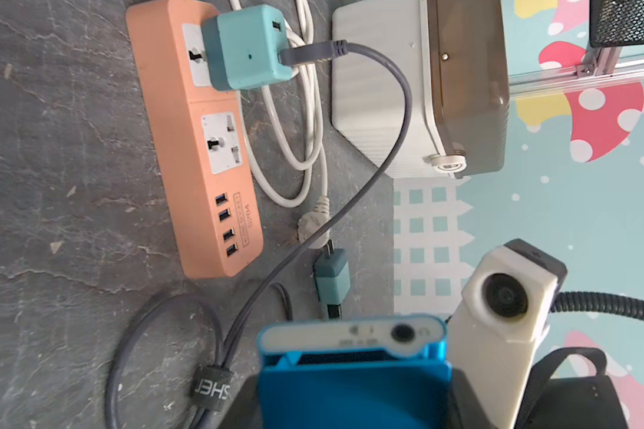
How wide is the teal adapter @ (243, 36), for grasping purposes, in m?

0.049m

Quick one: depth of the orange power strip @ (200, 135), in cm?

22.9cm

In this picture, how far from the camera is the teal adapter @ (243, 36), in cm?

22.9cm

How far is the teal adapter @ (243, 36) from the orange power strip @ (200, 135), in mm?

59mm

